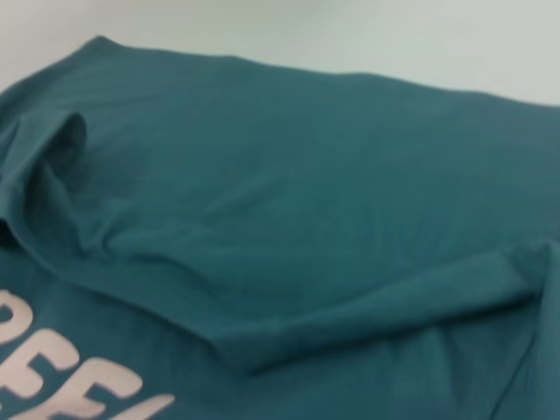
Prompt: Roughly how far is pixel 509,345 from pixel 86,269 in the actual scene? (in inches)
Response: That's roughly 9.2 in.

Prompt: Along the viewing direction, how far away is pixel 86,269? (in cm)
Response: 31.5 cm or so.

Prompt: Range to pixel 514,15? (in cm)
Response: Somewhere near 59.1 cm.

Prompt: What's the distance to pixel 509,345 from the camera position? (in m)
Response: Roughly 0.253 m from the viewpoint.

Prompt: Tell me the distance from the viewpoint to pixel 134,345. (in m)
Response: Looks like 0.270 m.

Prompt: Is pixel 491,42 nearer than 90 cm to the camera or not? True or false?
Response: true

